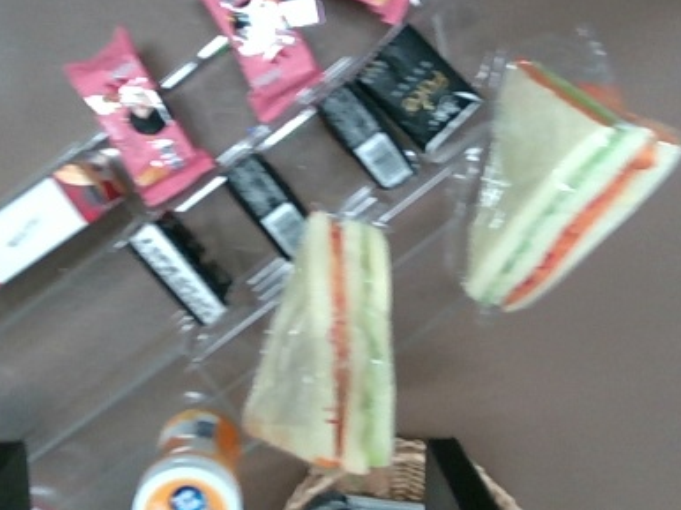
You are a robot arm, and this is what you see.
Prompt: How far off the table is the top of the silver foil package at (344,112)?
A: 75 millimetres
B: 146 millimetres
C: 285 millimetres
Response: B

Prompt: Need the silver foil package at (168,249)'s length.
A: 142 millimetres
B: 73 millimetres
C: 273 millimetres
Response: B

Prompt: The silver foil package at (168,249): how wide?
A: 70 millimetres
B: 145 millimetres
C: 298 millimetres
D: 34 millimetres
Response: D

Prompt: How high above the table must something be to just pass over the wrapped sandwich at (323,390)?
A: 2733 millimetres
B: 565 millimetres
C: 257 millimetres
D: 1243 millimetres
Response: C

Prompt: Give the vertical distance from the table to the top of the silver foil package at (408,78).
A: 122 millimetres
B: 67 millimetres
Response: A

